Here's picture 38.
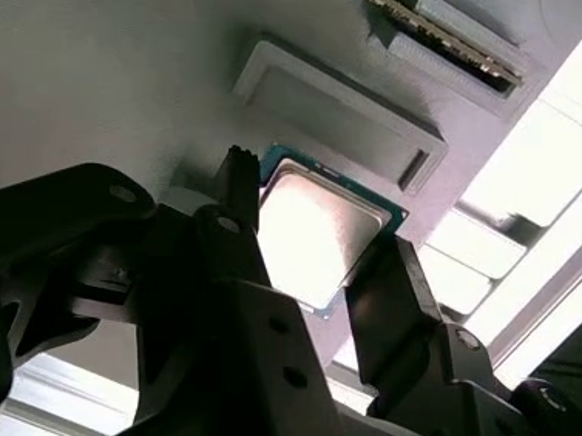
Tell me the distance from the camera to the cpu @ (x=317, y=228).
15.9 cm.
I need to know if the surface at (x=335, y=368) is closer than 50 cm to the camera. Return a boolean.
True
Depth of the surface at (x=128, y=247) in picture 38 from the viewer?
11.3 cm.
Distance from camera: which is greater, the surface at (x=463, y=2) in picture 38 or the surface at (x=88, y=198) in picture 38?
The surface at (x=463, y=2) in picture 38.
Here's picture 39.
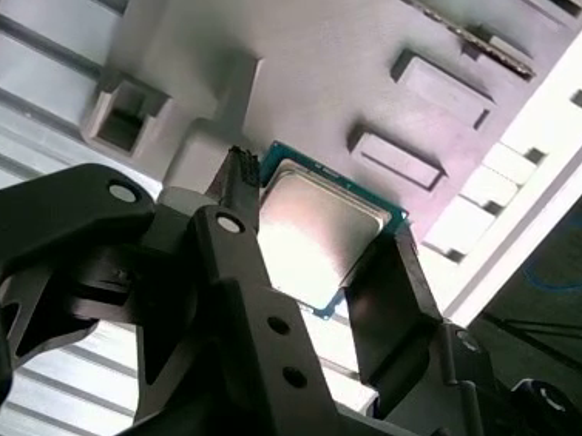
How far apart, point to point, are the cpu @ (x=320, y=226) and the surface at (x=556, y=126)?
26.6 cm.
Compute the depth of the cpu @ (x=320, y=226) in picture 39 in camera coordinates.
15.5 cm.
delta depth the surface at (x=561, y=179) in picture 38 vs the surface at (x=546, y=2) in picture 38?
3.0 cm.
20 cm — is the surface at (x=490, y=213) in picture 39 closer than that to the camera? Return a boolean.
False
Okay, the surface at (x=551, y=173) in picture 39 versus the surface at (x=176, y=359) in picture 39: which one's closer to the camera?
The surface at (x=176, y=359) in picture 39.
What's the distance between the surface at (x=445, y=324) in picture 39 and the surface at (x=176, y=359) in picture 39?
5.7 cm.
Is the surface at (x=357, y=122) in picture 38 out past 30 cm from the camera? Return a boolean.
False
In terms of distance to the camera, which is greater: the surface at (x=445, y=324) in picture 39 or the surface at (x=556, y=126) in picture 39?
The surface at (x=556, y=126) in picture 39.
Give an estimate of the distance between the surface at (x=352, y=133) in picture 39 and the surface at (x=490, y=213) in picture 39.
10.8 cm.
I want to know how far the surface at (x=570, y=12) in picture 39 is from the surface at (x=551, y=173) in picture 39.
10.4 cm.
